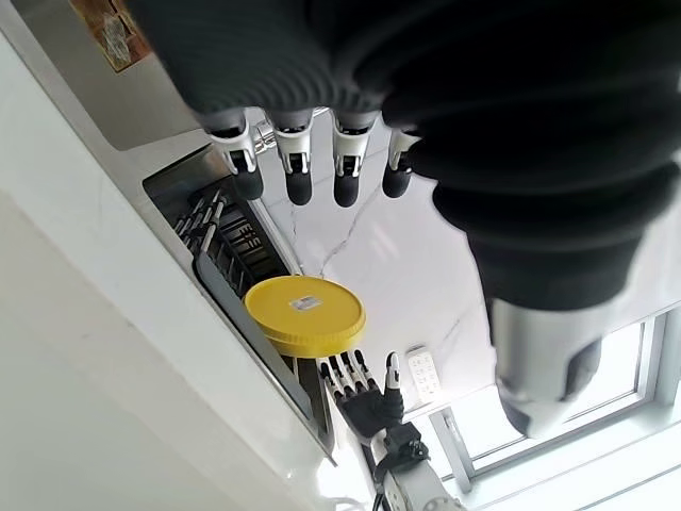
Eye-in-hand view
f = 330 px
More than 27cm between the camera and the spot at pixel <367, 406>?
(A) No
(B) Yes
(B) Yes
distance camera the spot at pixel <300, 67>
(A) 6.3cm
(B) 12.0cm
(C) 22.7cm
(A) 6.3cm
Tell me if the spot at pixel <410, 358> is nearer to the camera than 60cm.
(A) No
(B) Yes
(A) No
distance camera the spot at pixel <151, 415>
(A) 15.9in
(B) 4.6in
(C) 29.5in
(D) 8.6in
(D) 8.6in
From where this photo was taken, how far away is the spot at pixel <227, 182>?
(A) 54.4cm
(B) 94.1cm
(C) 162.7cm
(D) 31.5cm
(A) 54.4cm
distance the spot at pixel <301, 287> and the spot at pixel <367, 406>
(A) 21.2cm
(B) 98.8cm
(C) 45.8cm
(A) 21.2cm
